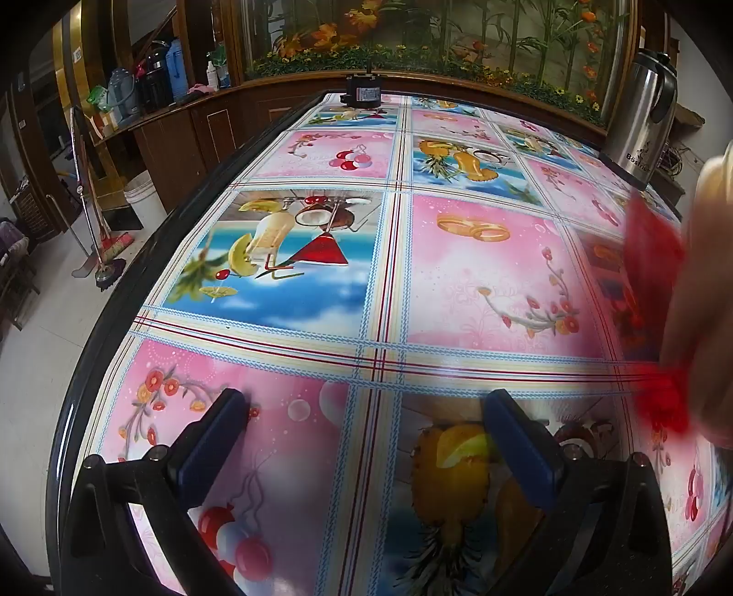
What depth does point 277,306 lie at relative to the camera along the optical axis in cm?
14.2

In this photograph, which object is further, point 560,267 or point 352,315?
point 560,267

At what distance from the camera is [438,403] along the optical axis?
0.112m

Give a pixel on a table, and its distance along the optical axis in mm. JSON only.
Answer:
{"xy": [481, 274], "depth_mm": 156}

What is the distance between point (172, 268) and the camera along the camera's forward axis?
16.0 centimetres

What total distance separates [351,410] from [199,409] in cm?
7.0

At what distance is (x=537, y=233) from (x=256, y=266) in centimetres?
20.3

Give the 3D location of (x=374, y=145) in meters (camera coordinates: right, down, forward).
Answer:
(0.010, -0.175, 0.265)

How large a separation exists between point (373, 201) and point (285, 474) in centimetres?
18.2

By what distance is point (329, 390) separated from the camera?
11.6 centimetres

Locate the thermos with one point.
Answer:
[642,114]

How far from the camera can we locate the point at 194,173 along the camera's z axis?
1.091m

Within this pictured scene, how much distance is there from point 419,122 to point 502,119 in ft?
0.696

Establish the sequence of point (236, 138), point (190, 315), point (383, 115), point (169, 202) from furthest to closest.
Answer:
point (169, 202) > point (236, 138) > point (383, 115) > point (190, 315)

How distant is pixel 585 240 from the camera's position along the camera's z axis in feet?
0.603

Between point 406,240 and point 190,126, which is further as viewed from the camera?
point 190,126

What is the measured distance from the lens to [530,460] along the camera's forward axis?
6.6cm

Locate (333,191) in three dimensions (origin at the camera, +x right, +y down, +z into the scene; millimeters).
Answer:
(-25, -92, 206)

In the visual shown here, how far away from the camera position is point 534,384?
115mm
